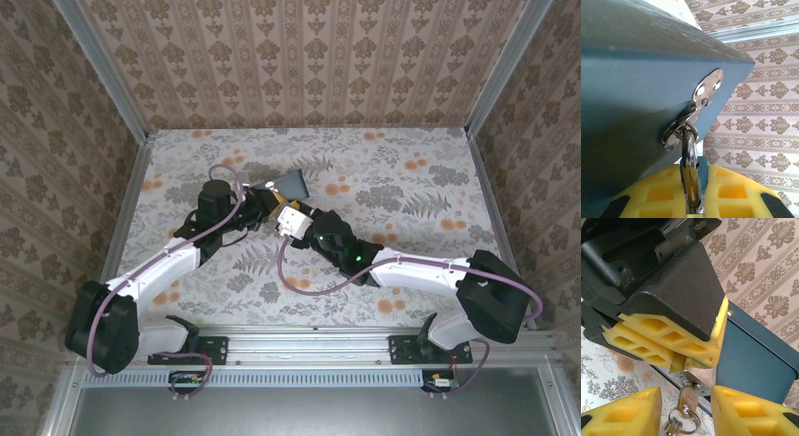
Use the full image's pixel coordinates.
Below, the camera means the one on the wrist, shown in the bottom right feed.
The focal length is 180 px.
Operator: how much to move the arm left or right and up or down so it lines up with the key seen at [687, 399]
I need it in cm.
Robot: 0.0 to the right, 0.3 down
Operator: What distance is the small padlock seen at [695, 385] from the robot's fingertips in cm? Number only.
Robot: 1.0
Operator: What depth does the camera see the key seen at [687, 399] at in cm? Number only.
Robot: 9.5
